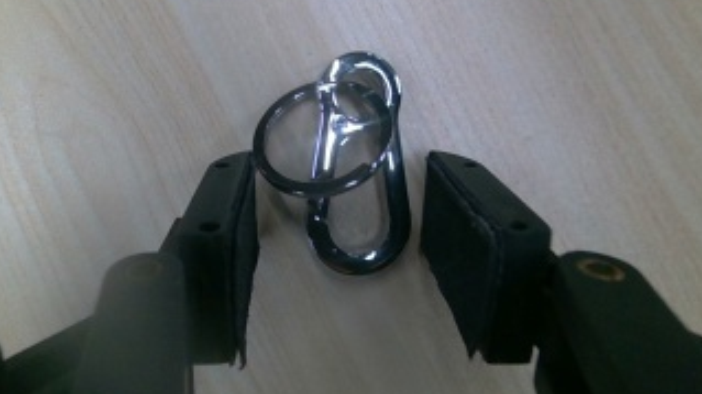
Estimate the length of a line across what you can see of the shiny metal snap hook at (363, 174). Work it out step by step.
Physical size ≈ 4.1 cm
Opposite edges: (303, 86), (406, 237)
Apparent size = √((406 - 303)² + (237 - 86)²) = 183 px
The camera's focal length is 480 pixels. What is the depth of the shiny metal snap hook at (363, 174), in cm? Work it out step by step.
Distance from the camera = focal length × physical size / apparent size = 480 × 4.1 / 183 = 10.8 cm
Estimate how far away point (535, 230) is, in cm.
6.7
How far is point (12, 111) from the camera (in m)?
0.12
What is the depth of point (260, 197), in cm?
10.9
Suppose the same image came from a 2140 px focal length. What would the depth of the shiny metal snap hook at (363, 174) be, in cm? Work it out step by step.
Distance from the camera = focal length × physical size / apparent size = 2140 × 4.1 / 183 = 47.9 cm
